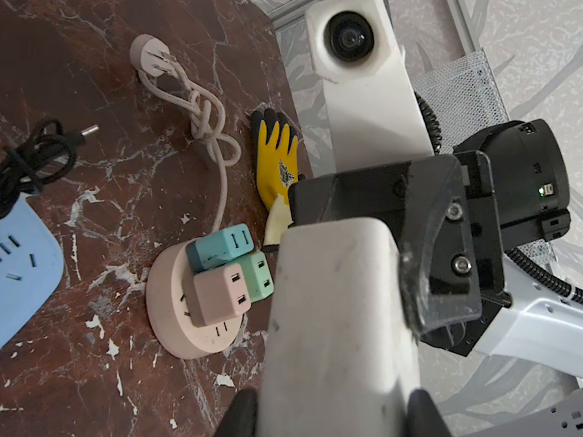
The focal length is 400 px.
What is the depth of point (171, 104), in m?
0.45
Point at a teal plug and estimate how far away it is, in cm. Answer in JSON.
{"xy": [252, 262], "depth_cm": 37.4}
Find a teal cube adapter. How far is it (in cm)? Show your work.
Location: (220, 247)
Edges: (189, 261), (250, 236)
Size in pixels = √((250 - 189)² + (261 - 236)²) = 66 px
Actual size ≈ 5.7 cm
Distance = focal length · actual size / size in pixels = 400 · 5.7 / 66 = 34.5 cm
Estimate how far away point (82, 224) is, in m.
0.30
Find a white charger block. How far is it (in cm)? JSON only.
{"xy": [343, 360], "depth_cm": 7.9}
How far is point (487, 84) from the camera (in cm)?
70.2
